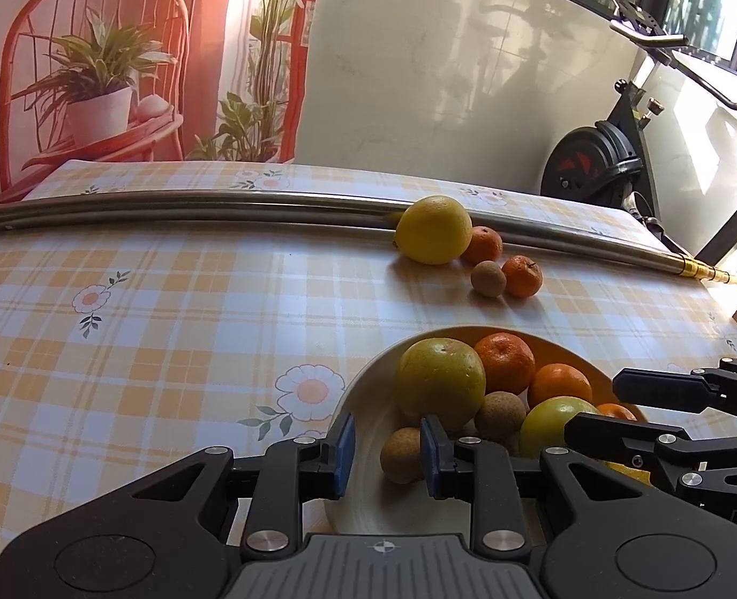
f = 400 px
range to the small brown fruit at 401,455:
0.16 metres
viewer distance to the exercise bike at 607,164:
1.07 metres
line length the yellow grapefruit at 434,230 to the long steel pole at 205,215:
0.19 metres
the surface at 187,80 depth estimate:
0.69 metres
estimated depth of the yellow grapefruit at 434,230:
0.31 metres
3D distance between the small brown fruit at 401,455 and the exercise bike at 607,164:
1.28 metres
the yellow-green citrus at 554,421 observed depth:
0.17 metres
